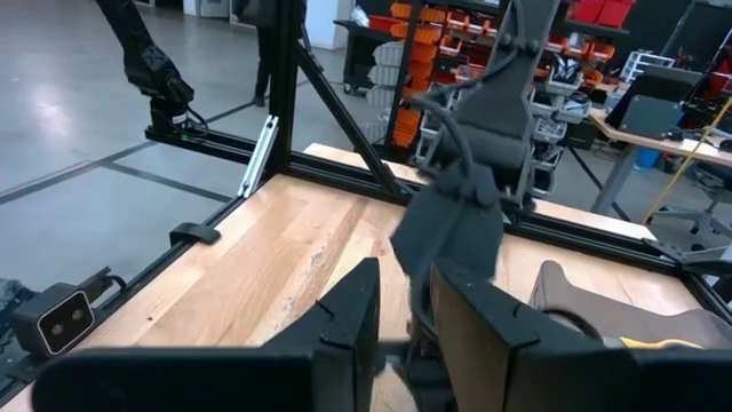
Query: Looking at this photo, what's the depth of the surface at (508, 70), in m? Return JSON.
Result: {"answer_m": 0.296}
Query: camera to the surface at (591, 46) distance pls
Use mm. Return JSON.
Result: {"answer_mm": 1846}
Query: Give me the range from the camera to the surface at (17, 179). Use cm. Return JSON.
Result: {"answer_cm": 201.1}
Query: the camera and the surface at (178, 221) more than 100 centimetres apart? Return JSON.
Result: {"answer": true}
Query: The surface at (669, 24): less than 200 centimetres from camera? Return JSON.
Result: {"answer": false}
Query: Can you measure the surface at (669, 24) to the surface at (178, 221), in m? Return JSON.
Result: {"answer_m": 4.670}
